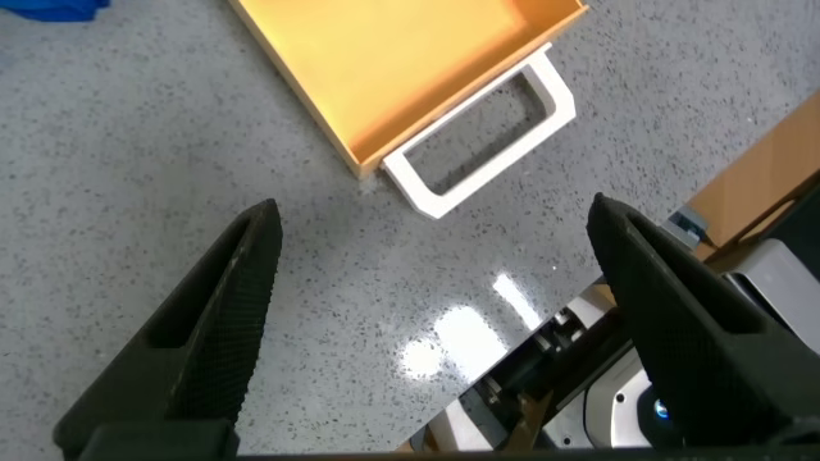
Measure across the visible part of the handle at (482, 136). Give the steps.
Actual span ~ 14.7 cm
Endpoints: (403, 193), (562, 80)
Apparent span = sqrt((562 - 403)**2 + (193 - 80)**2) = 195 px
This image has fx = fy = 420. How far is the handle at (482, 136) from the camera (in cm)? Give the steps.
Distance from the camera = focal length * actual span / apparent span = 420 * 14.7 / 195 = 31.7 cm
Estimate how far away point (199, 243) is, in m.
0.306
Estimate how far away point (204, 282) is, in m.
0.086
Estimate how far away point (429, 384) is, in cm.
31.8
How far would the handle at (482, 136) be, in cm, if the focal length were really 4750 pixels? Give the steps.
Distance from the camera = focal length * actual span / apparent span = 4750 * 14.7 / 195 = 358.1 cm
